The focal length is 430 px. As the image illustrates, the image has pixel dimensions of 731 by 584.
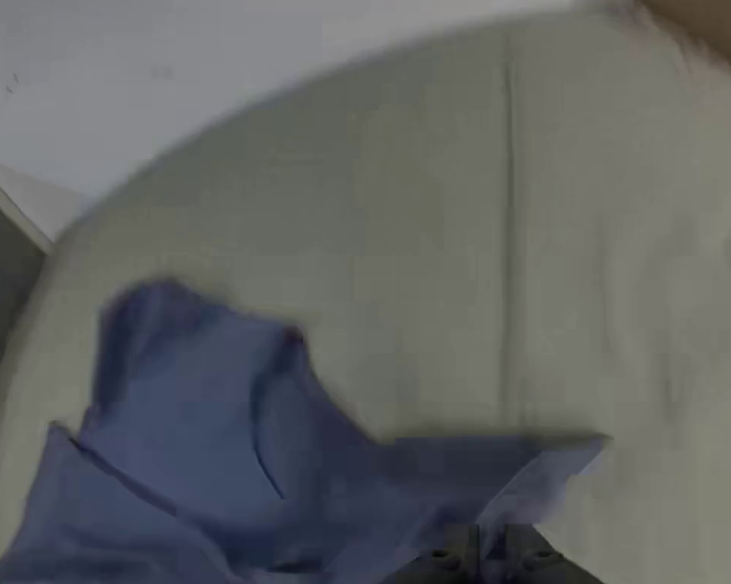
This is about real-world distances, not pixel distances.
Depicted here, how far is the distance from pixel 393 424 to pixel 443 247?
0.153 m

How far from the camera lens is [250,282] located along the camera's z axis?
1.419 ft

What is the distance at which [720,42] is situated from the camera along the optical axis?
415mm

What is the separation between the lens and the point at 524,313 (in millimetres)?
280

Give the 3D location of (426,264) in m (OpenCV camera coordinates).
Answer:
(0.048, -0.022, 0.345)

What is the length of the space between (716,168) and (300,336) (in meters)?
0.397

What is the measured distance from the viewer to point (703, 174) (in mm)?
293

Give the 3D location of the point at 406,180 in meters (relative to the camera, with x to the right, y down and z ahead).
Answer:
(0.037, -0.113, 0.431)

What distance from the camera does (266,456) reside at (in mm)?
296

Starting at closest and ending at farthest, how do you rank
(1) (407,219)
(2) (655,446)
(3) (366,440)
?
(2) (655,446) → (3) (366,440) → (1) (407,219)

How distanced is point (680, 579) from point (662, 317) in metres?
0.167

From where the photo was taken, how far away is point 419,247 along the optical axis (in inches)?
14.22

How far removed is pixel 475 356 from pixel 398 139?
31.4cm

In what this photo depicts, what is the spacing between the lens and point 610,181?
327mm

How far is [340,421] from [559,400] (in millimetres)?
145

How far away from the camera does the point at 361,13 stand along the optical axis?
0.727m

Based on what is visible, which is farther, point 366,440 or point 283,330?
point 283,330

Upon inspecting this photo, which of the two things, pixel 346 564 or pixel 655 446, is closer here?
pixel 655 446

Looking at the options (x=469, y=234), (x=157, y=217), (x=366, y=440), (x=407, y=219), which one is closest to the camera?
(x=366, y=440)

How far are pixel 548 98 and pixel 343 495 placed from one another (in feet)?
1.517

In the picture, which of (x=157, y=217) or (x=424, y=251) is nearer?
(x=424, y=251)

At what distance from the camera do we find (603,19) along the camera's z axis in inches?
22.72

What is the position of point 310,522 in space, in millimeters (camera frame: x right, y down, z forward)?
(-43, 146, 256)
